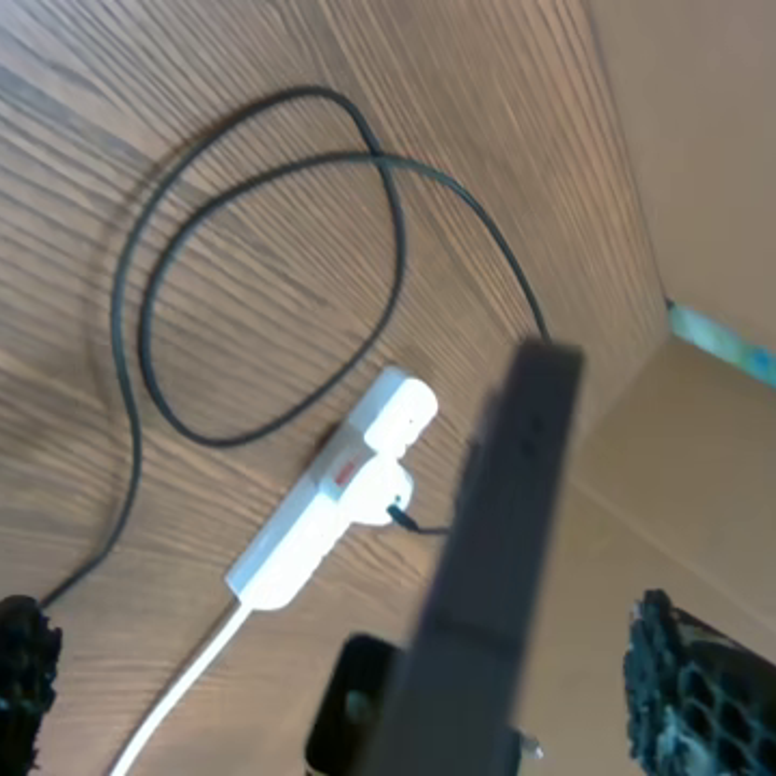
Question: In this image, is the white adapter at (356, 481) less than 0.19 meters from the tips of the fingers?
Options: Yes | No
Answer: No

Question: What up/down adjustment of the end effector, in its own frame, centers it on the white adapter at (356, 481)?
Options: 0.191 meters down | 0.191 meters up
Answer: 0.191 meters down

